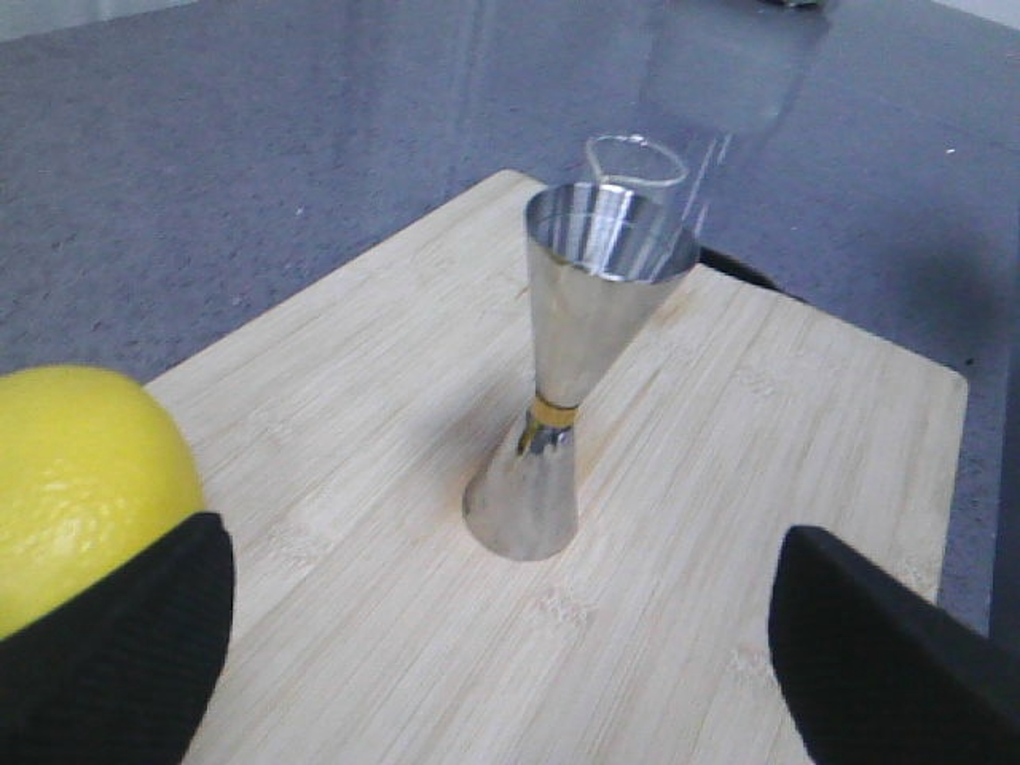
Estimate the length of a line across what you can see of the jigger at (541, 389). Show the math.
Physical span ~ 12.3 cm
Opposite edges: (476, 537), (630, 190)
Span in pixels = sqrt((630 - 476)**2 + (537 - 190)**2) = 380 px
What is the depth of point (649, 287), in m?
0.203
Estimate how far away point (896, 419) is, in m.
0.359
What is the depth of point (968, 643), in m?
0.084
